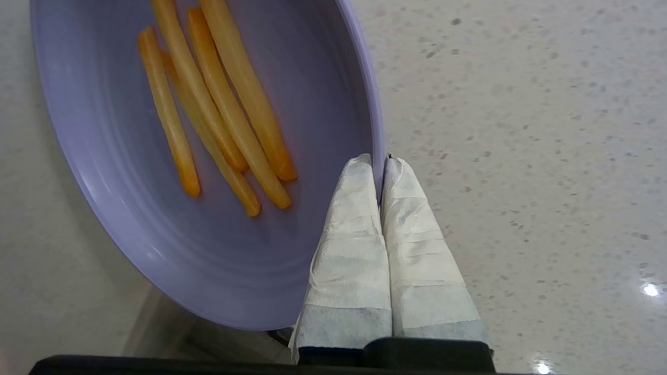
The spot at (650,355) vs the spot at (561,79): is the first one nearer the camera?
no

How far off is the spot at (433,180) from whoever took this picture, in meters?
0.198 metres

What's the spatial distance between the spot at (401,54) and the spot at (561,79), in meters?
0.077 metres

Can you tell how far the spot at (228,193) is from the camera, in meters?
0.196 metres

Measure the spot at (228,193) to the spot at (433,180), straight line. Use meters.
0.114 metres

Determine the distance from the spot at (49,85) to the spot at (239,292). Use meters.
0.145 metres

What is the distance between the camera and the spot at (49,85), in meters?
0.184 metres

